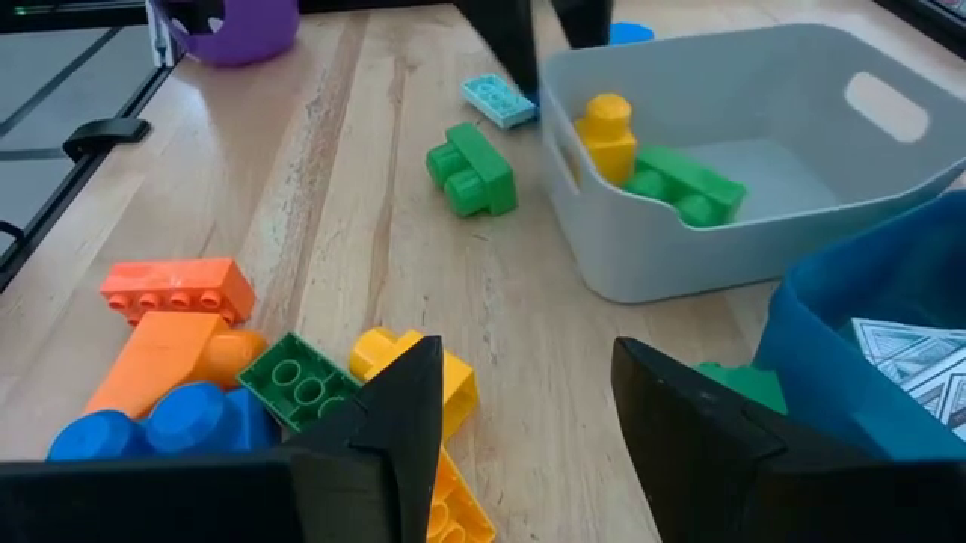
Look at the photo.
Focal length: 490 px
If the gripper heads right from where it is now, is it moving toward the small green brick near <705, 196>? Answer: yep
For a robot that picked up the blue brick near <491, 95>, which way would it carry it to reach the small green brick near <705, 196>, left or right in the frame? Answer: right
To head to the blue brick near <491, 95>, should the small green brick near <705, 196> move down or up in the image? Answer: up
